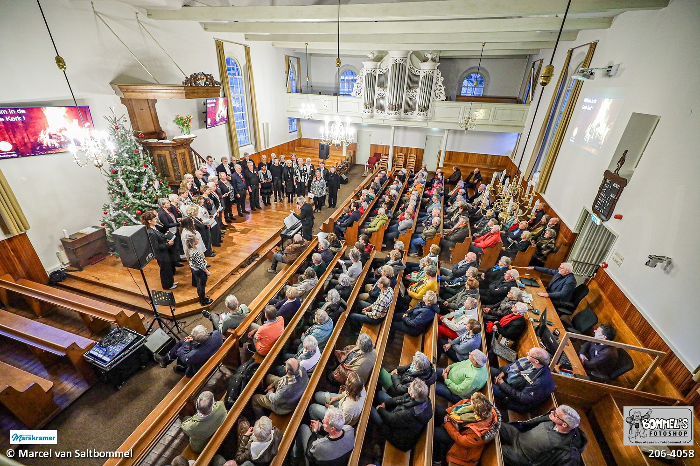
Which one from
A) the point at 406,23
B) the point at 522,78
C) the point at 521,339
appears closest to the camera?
the point at 521,339

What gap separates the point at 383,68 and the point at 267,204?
6.78 metres

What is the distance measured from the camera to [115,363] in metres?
3.31

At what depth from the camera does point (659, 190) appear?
3523mm

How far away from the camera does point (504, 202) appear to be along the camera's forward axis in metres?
5.21

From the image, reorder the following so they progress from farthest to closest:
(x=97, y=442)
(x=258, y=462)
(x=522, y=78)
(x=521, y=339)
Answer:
(x=522, y=78)
(x=521, y=339)
(x=97, y=442)
(x=258, y=462)

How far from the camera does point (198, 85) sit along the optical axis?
6.59 meters

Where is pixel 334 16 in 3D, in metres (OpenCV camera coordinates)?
(-0.27, -3.80, 5.21)

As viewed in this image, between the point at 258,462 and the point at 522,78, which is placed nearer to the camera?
the point at 258,462

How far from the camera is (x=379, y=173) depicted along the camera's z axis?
32.2 ft

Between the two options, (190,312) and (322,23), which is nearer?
(190,312)

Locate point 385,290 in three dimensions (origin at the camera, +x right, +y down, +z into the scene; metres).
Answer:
(0.44, 0.72, 3.76)

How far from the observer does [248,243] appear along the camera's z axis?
20.4 ft

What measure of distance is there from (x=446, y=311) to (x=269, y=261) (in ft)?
11.5

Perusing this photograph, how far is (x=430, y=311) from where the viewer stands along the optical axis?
366cm

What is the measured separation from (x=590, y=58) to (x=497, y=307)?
17.8 ft

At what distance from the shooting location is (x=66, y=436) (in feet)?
9.75

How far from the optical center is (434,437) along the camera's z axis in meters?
2.64

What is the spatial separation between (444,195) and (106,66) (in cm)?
844

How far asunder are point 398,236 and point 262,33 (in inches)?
285

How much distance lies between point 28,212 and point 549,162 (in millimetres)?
10108

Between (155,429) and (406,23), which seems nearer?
(155,429)

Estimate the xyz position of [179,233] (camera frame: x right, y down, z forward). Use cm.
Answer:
(-296, 1, 519)
